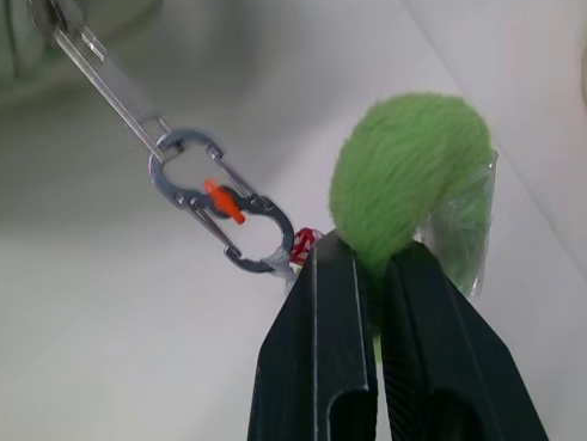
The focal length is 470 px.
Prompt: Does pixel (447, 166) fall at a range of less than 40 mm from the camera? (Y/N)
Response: N.

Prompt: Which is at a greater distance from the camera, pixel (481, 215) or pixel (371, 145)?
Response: Pixel (481, 215) is further away.

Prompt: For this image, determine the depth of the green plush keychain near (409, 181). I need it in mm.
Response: The depth is 78 mm.

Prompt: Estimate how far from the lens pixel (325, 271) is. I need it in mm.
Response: Around 75 mm.

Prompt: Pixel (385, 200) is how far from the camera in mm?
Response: 77 mm, roughly.

